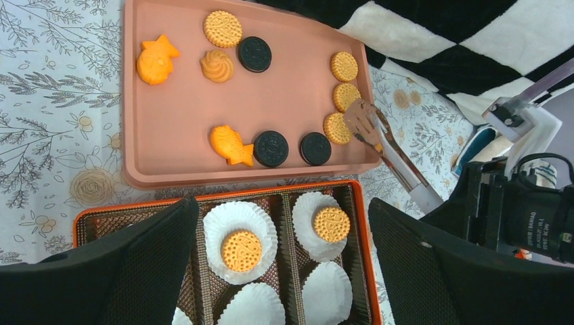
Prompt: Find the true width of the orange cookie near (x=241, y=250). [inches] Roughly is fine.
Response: 2 inches.

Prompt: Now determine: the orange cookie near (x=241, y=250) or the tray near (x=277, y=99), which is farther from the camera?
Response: The tray.

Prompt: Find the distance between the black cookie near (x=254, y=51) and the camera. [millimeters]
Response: 381 millimeters.

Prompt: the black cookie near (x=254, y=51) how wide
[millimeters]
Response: 45 millimeters.

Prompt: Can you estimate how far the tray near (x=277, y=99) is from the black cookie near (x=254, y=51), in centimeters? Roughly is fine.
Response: 7 centimeters.

